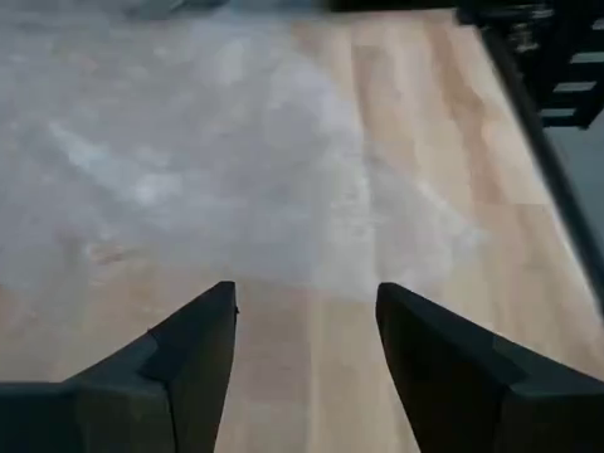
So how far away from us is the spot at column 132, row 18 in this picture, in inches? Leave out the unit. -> 21.2
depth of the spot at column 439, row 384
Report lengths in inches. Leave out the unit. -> 3.0
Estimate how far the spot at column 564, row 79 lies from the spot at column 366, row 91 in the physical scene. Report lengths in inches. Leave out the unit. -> 12.2
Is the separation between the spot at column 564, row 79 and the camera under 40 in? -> Yes.
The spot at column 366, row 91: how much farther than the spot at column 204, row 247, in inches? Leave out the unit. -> 4.8
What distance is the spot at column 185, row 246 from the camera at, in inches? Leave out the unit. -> 12.4
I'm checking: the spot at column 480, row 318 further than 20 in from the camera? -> No.
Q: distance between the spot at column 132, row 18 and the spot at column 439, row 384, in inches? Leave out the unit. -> 24.2
